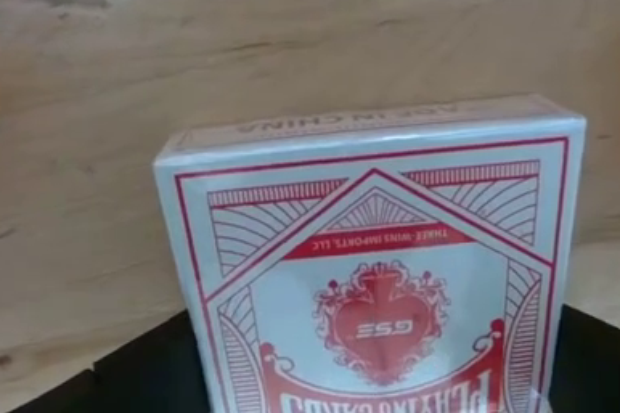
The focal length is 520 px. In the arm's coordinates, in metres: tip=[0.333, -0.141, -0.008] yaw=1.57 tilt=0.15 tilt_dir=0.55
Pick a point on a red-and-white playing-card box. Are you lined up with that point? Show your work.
Red-and-white playing-card box: pixel (370, 320)
Spot straight below the gripper: (375, 319)
Offset right in the picture: about -0.004 m
Offset up in the picture: about 0.014 m
Picture right, in the arm's axes = (cos(yaw), sin(yaw)) = (cos(1.57), sin(1.57)) = (0.001, 1.000)
Picture up, in the arm's axes = (-sin(yaw), cos(yaw)) = (-1.000, 0.001)
Move = offset right * picture right + offset up * picture up = -0.004 * (0.001, 1.000) + 0.014 * (-1.000, 0.001) = (-0.014, -0.004) m
New position = tip + move = (0.333, -0.141) + (-0.014, -0.004) = (0.319, -0.145) m
Distance to move = sqrt((-0.014)^2 + (-0.004)^2) = 0.015 m
Lined up (within 0.02 m)? 0.015 < 0.02, so yes
